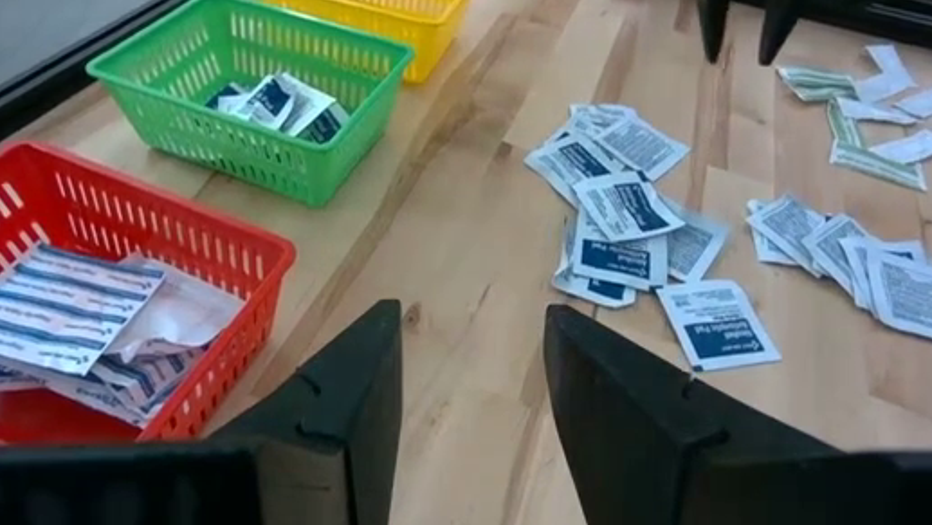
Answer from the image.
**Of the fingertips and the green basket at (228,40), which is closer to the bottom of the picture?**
the fingertips

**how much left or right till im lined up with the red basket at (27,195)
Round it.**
20cm left

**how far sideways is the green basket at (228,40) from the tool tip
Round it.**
15cm left

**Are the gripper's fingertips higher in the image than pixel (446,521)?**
yes

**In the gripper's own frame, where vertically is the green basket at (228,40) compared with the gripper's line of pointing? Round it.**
4cm up

